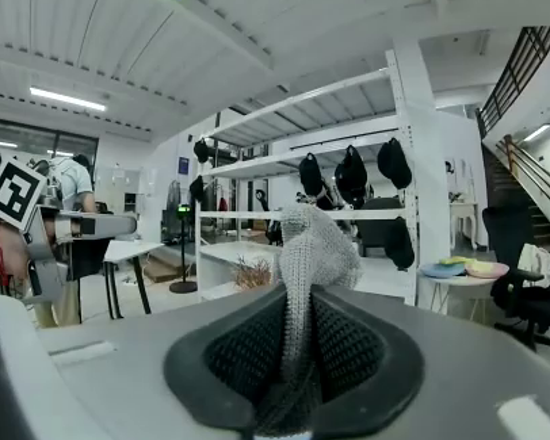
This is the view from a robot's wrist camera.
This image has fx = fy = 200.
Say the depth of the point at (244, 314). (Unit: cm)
Approximately 8.0 cm
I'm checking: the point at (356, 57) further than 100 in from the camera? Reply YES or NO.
NO
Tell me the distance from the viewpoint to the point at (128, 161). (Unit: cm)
Approximately 390.6 cm
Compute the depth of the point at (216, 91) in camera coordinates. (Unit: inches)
Approximately 111.4 in
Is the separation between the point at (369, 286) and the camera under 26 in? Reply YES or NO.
NO
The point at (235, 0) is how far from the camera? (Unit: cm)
Approximately 122.0 cm
